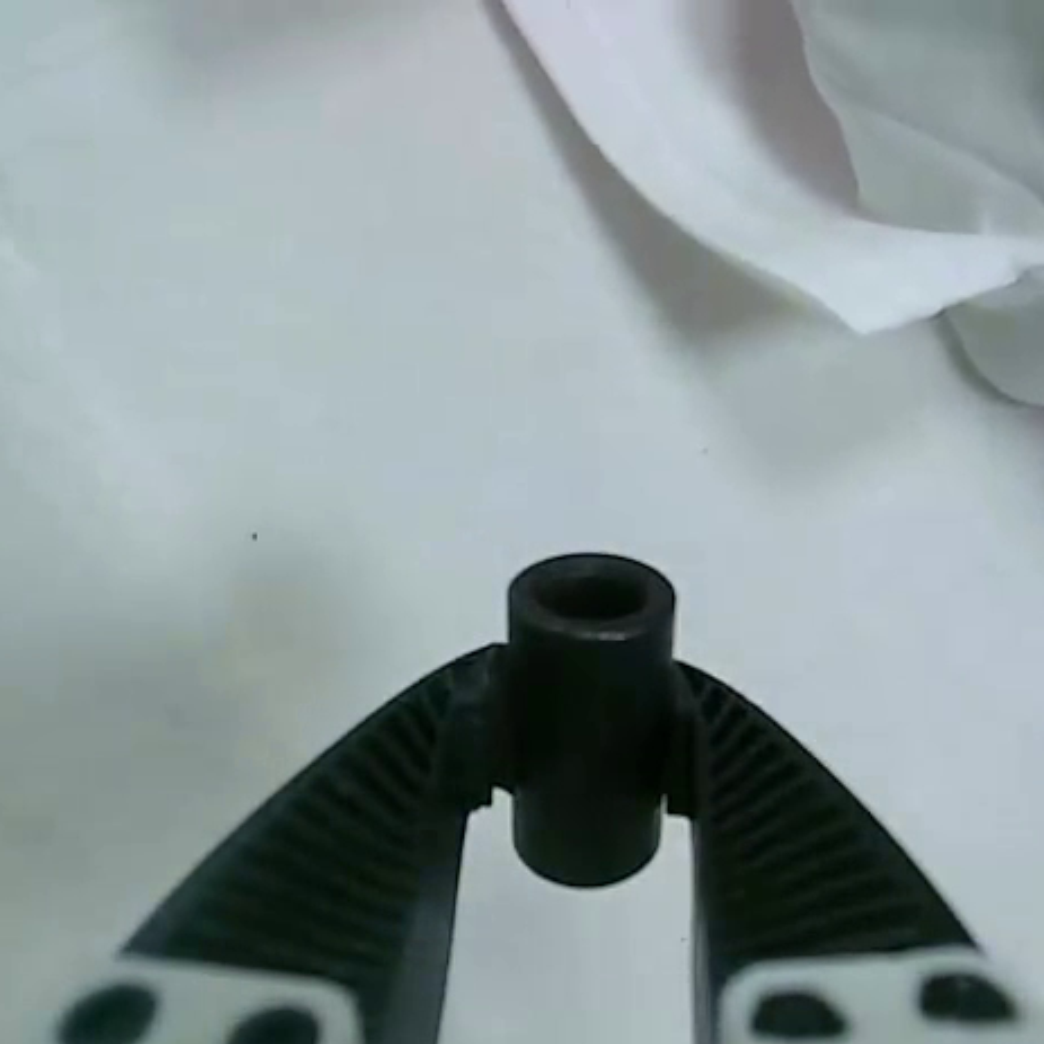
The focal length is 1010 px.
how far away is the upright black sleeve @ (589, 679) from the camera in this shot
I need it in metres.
0.120
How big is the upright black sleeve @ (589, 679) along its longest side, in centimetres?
4.4
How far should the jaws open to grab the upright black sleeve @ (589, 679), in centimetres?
2.2
